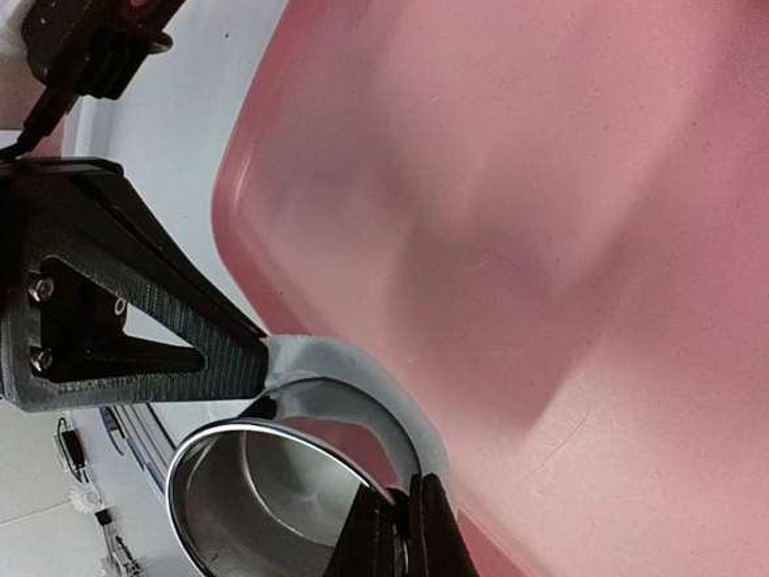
how far till the fingertips are even with the pink tray at <536, 174>
I need it in mm. A rough figure will do. Use a full sentence. Answer: In the gripper's forward direction, the gap from the tips to the pink tray at <536, 174> measures 70mm.
how far is the pink tray at <536, 174> off the gripper centerline, left or right in mm? A rough figure will do. Use a full sentence. Answer: For the fingers to line up with the pink tray at <536, 174>, the hand should shift 37mm right.
